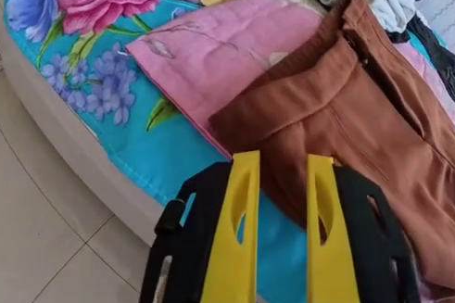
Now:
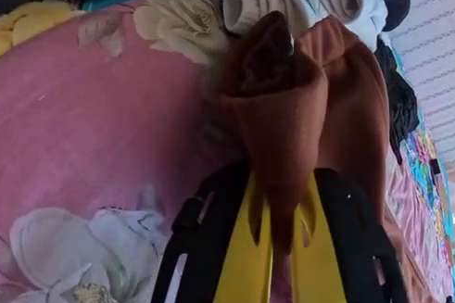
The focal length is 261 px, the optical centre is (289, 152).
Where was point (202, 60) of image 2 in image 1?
[321, 15]
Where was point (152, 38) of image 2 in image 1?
[296, 2]
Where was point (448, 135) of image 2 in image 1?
out of view
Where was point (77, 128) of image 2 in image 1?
[284, 28]
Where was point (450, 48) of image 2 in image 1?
out of view
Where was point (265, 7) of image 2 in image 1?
out of view
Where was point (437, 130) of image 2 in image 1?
out of view
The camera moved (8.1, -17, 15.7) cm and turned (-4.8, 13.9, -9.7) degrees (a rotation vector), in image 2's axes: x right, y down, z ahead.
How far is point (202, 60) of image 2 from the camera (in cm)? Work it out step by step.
In image 1: (321, 15)
Lens distortion: too large to triangulate
Depth ≈ 22.9 cm
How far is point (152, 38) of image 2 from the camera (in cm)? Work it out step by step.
In image 1: (296, 2)
Lens distortion: too large to triangulate
Depth ≈ 18.9 cm
